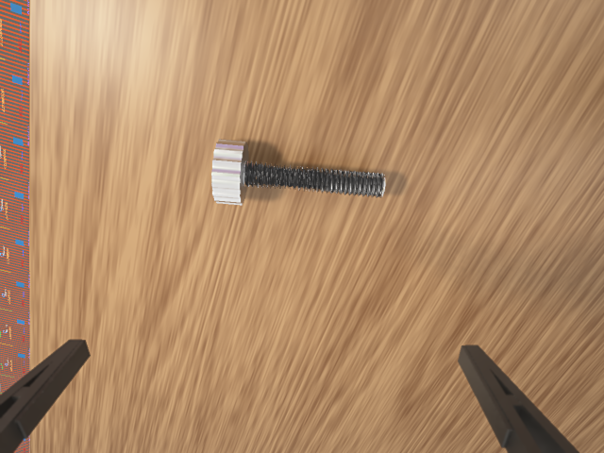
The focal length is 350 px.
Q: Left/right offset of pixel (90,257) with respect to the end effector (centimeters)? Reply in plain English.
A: From here, 19.0 centimetres left.
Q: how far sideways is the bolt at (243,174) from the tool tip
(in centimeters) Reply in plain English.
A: That's 3.8 centimetres left.
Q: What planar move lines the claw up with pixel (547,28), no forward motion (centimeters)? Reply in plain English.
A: 17.8 centimetres right and 10.0 centimetres up to line up with pixel (547,28).
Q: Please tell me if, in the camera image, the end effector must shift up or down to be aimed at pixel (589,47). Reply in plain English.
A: The gripper should go up.
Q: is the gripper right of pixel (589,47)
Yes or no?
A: no
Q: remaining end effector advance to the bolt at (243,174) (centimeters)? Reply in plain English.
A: Roughly 17.1 centimetres.
